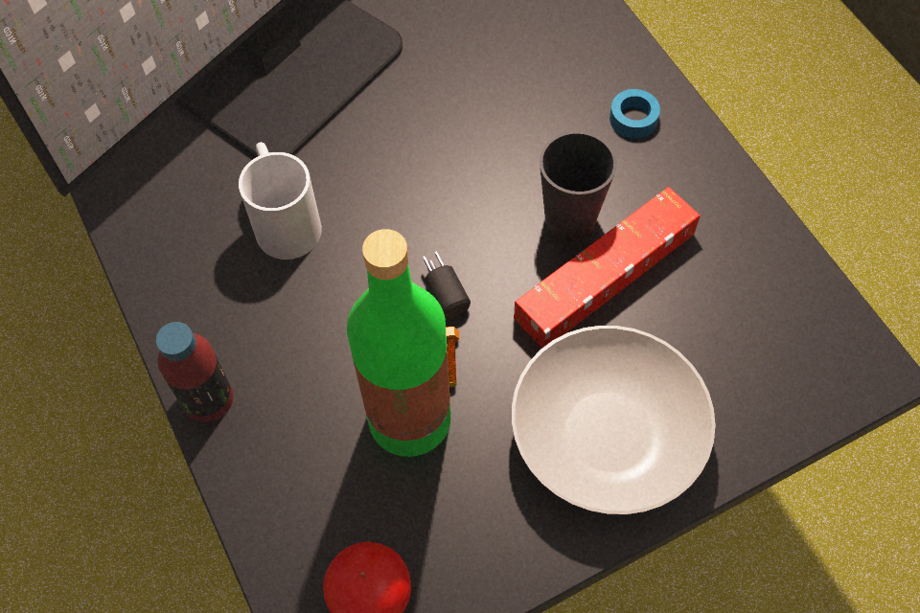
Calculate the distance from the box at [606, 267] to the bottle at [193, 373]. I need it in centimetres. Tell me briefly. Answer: Looks like 39.1 centimetres.
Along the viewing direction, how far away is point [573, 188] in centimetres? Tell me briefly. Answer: I'd estimate 108.6 centimetres.
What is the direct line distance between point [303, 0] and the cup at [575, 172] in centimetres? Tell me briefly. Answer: 39.4 centimetres or so.
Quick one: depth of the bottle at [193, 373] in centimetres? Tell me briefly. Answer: Approximately 91.5 centimetres.
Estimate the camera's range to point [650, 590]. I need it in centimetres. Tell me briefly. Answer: The camera is 151.6 centimetres from point [650, 590].
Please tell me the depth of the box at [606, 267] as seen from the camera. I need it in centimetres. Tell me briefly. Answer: Looks like 102.6 centimetres.
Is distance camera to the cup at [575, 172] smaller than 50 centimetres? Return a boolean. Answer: false
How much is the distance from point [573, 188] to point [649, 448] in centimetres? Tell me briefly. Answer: I get 27.7 centimetres.
